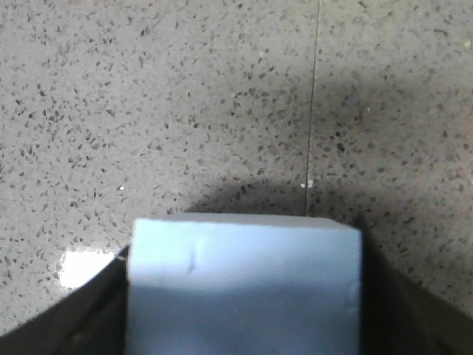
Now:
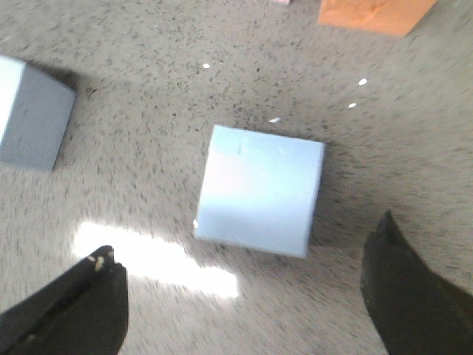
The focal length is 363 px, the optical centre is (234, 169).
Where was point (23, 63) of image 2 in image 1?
out of view
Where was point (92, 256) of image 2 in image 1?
on the gripper
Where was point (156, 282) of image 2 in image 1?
out of view
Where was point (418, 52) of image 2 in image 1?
out of view
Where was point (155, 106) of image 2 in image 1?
out of view
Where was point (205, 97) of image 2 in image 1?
out of view
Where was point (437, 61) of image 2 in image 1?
out of view
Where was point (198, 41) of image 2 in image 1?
out of view
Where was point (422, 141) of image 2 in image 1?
[187, 91]
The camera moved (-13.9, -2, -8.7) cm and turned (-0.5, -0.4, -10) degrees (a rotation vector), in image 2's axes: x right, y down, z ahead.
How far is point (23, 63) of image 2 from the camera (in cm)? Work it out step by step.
Match in image 1: out of view, so can't triangulate
Depth ~ 19.8 cm
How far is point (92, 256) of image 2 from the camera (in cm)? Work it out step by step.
Match in image 1: it moves with the camera, so can't triangulate
Depth ~ 10.4 cm
